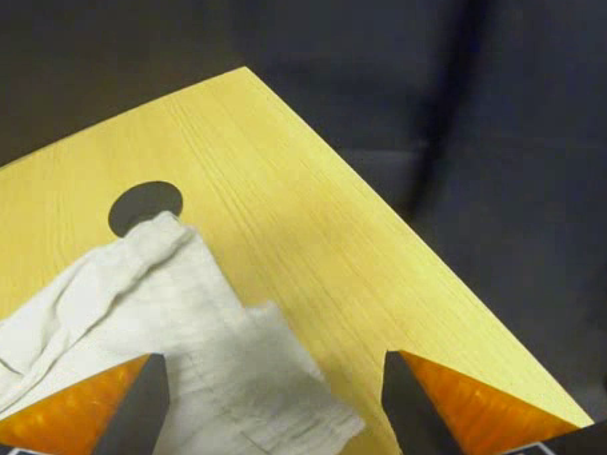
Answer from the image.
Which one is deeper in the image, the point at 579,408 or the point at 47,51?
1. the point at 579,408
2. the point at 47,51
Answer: 2
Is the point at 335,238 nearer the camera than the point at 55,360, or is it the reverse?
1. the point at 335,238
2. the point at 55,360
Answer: 2
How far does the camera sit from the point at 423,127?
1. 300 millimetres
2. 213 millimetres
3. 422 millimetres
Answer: 3
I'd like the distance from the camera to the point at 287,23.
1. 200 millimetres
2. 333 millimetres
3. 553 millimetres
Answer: 2
